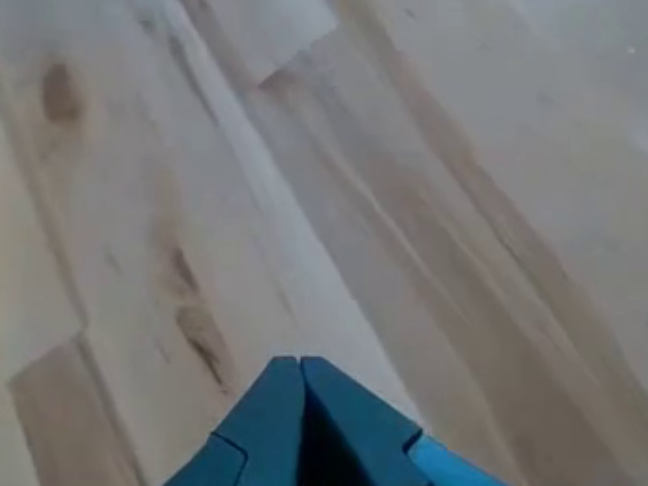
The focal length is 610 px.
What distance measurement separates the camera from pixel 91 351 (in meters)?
0.212

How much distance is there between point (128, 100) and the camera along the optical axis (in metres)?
0.239

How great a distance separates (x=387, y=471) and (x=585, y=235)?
0.423 feet

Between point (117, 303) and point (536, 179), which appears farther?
point (117, 303)

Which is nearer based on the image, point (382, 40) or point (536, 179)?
point (536, 179)

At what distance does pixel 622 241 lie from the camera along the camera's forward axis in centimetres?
17.2

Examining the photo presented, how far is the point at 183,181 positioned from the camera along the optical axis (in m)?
0.220

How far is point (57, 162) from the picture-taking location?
0.242 m

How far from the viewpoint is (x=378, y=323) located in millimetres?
184

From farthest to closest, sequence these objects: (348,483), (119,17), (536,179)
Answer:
1. (119,17)
2. (536,179)
3. (348,483)

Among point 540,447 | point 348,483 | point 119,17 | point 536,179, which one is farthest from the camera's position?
point 119,17

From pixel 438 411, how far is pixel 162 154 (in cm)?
13.4

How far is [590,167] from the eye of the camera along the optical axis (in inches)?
7.06

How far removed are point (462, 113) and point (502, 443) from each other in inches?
3.83

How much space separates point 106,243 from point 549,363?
0.508ft

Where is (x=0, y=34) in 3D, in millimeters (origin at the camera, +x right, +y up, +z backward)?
(-152, 98, -275)

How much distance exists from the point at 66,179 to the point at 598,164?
0.617 ft

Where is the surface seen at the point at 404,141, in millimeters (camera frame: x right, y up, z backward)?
(24, 32, -198)

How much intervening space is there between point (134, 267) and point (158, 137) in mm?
51

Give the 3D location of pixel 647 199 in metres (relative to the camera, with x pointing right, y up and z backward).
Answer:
(0.084, 0.011, -0.173)

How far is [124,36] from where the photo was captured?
9.79 inches

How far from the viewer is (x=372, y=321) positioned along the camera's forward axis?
0.185m

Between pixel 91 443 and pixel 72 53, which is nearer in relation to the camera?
pixel 91 443
